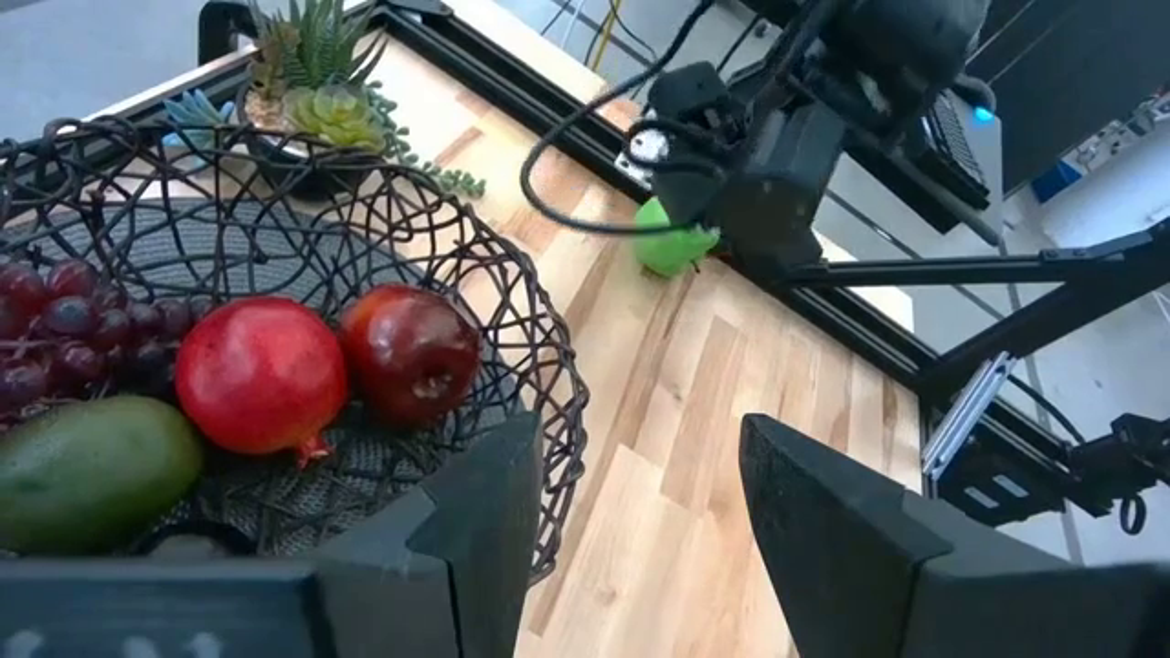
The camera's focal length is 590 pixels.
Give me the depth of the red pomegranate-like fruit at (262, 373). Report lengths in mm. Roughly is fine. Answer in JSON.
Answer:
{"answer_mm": 288}
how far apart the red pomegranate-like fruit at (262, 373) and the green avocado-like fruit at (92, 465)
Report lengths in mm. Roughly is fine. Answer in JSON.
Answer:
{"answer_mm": 74}
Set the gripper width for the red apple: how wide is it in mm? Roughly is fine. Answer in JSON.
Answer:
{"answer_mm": 82}
